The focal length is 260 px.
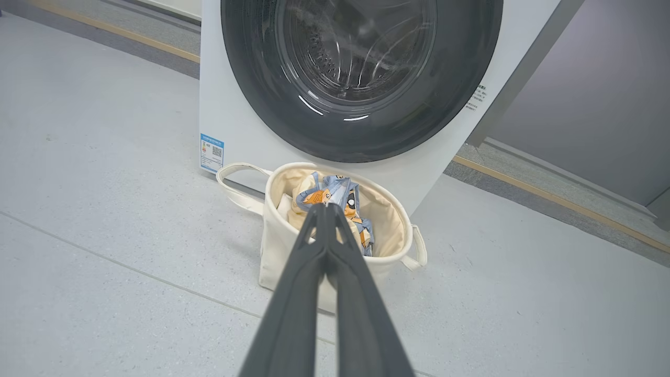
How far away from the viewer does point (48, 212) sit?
53.1 centimetres

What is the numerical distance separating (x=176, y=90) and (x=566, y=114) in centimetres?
204.4

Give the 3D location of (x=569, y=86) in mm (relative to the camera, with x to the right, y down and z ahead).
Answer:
(1258, -521, 1321)

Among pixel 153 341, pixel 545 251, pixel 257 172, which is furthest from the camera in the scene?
pixel 545 251

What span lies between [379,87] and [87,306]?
0.678 m

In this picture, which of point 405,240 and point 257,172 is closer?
point 405,240

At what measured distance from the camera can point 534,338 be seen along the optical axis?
2.237 ft

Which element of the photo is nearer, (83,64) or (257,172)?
(257,172)

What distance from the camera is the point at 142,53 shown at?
125.3 cm

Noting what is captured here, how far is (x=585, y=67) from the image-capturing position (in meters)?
1.257

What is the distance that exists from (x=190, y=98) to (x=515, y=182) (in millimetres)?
1607

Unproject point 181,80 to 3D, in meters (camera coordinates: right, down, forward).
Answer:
(-0.749, -0.499, 1.233)

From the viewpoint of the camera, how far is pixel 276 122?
1.855 feet

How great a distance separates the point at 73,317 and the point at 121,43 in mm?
1398

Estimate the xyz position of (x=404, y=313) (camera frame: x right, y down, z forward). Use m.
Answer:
(0.170, 0.320, 0.623)

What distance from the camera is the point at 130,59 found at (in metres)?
1.249

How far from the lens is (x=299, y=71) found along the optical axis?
0.567 m

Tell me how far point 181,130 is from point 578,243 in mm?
1810

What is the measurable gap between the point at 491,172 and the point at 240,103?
122.6 centimetres

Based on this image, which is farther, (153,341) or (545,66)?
(545,66)

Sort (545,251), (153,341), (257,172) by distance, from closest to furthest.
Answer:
1. (153,341)
2. (257,172)
3. (545,251)

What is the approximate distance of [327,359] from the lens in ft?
1.597

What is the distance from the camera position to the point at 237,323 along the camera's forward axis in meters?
0.485
